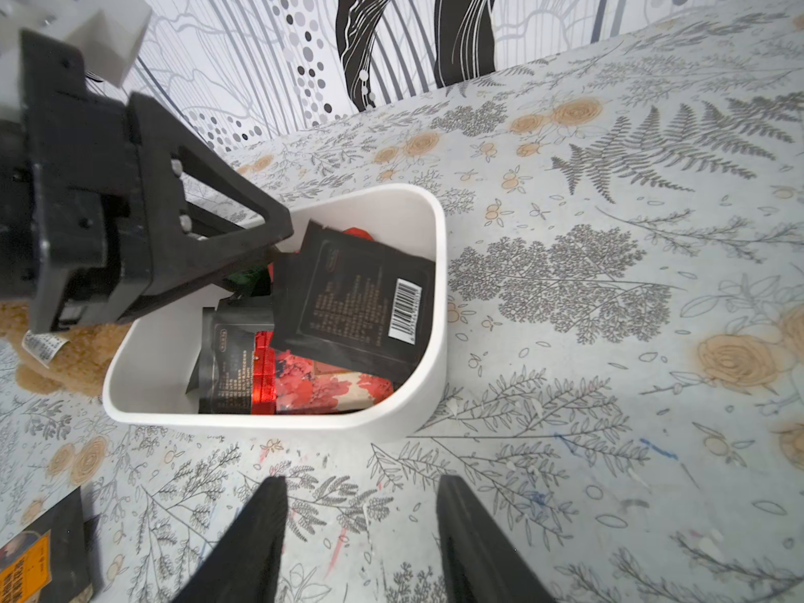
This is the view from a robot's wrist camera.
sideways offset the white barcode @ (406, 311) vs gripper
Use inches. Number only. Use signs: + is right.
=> +1.0
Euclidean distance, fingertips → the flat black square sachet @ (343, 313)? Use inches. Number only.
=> 4.2
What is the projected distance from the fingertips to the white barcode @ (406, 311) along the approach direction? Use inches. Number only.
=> 4.3
